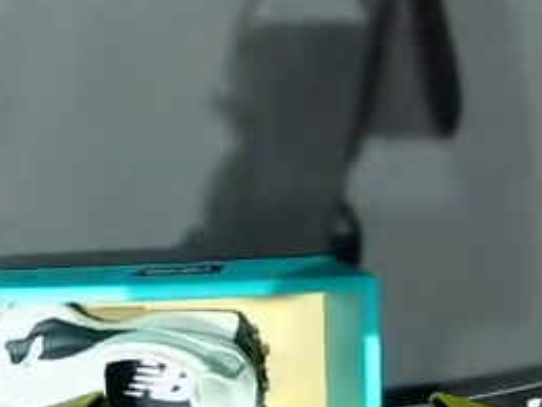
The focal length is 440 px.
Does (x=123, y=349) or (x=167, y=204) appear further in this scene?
(x=167, y=204)

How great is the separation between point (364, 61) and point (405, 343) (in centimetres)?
24.4

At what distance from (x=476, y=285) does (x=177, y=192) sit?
0.268 metres

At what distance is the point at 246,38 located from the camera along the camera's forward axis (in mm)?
355

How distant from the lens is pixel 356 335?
0.764 feet

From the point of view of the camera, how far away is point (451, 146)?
357 mm

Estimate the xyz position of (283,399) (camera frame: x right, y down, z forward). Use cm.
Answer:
(0.9, 16.3, 34.0)

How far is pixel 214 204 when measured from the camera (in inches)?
13.72

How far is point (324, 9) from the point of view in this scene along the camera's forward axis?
358 millimetres

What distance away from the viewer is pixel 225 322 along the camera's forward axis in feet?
1.012

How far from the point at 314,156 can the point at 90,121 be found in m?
0.191

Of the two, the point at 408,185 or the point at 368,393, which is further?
the point at 408,185

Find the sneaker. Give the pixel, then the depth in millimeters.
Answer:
[46, 358], 252 millimeters

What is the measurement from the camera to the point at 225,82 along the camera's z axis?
0.353 metres

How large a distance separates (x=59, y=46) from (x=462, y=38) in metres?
0.367

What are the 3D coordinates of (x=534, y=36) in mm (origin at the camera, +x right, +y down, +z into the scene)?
(263, -177, 366)

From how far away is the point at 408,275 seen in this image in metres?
0.351

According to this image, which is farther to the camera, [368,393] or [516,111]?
[516,111]
